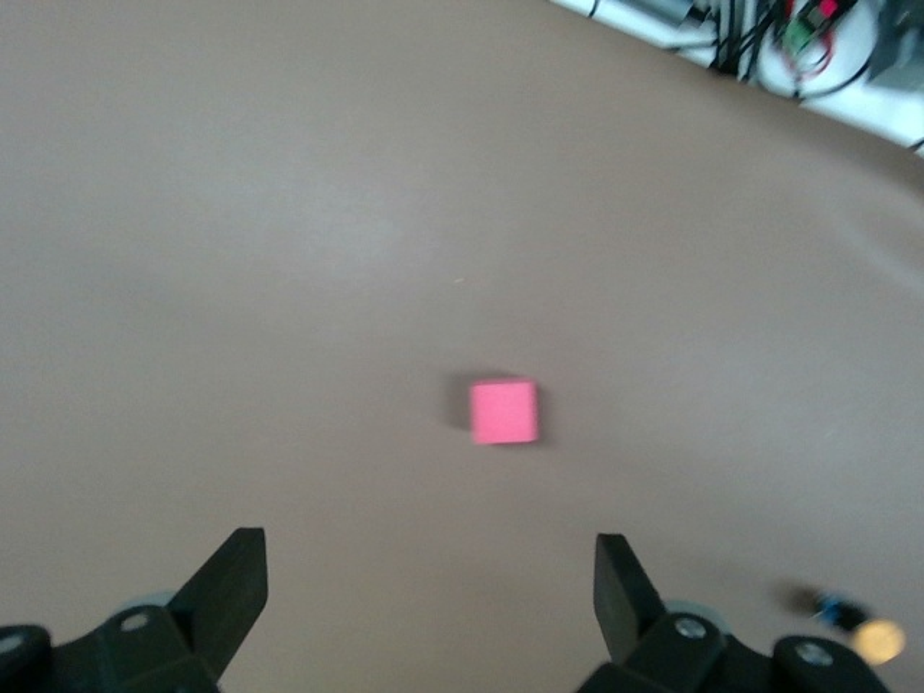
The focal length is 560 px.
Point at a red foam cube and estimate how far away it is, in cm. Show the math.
Position in the image: (506, 415)
Edge pixels: (471, 413), (536, 410)
Apparent size = sqrt((536 - 471)**2 + (413 - 410)**2) = 65 px
True size ~ 6.5 cm
Distance = focal length * true size / apparent size = 560 * 6.5 / 65 = 56.0 cm
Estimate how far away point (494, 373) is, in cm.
61.6
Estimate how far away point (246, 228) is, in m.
0.627
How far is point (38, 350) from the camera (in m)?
0.649
